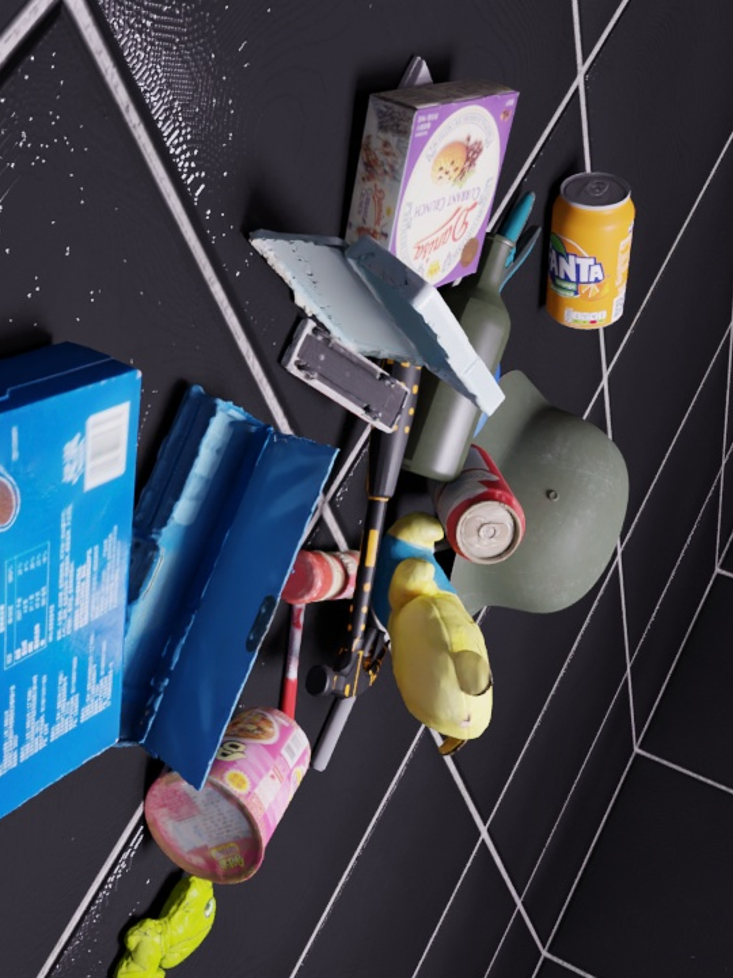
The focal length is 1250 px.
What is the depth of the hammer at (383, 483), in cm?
97.9
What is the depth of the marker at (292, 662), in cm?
103.0
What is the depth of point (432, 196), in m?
0.884
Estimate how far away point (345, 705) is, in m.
1.148
